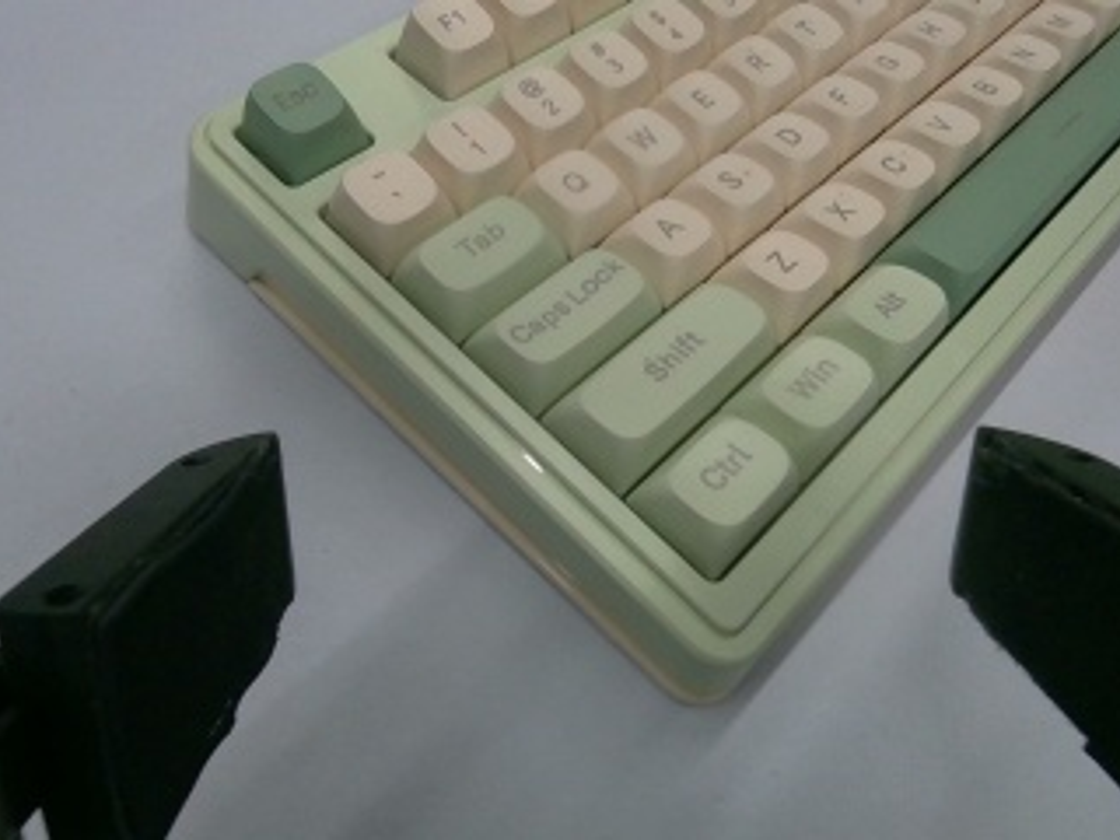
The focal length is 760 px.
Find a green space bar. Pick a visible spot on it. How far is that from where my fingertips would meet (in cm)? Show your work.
Where the fingertips would meet: at (607, 471), depth ≈ 11.4 cm
Green space bar: at (981, 218), depth ≈ 14.6 cm
Forward = object depth - fingertip depth = 14.6 - 11.4 = 3.2 cm
Right of the fingertips ≈ 7.5 cm
Down from the fingertips ≈ -4.7 cm
Distance = √(forward² + right² + down²) = √(3.2² + 7.5² + (-4.7)²) = 9.4 cm
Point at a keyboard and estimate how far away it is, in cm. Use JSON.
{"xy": [673, 239], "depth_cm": 13.6}
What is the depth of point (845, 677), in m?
0.127
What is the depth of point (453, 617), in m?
0.130
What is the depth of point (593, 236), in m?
0.140
